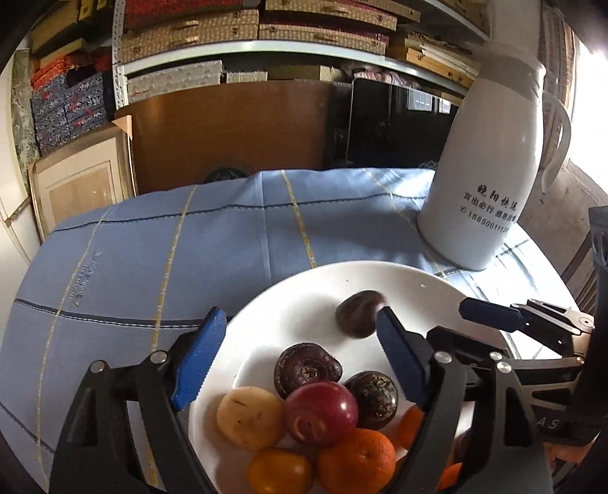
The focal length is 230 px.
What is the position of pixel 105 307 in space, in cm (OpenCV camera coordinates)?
(-20.6, 6.0, 17.7)

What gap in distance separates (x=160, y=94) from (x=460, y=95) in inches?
58.19

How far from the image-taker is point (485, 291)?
228 mm

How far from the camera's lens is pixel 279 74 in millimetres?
766

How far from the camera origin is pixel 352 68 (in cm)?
80.7

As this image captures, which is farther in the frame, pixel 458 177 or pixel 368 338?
pixel 458 177

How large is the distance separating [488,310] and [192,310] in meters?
0.249

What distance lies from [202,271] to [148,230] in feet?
0.398

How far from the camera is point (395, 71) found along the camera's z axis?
80.9 cm

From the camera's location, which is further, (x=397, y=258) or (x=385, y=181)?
(x=385, y=181)

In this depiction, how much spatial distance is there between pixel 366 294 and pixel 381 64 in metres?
1.062

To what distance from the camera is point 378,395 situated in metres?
0.117

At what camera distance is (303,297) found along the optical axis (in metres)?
0.183

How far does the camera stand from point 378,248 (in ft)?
0.895

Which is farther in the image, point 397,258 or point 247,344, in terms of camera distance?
point 397,258

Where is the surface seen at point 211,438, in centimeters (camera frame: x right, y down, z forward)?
(-5.2, 11.0, 9.6)

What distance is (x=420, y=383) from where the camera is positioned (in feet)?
0.203
